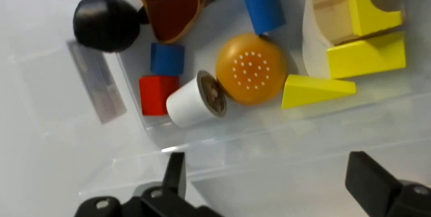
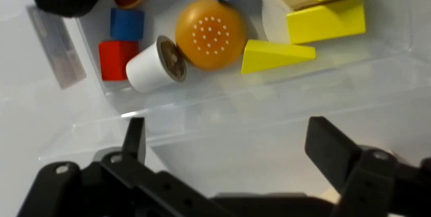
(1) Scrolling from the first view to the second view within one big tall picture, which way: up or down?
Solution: down
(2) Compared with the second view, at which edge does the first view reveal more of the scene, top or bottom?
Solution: top
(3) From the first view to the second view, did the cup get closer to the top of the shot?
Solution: yes
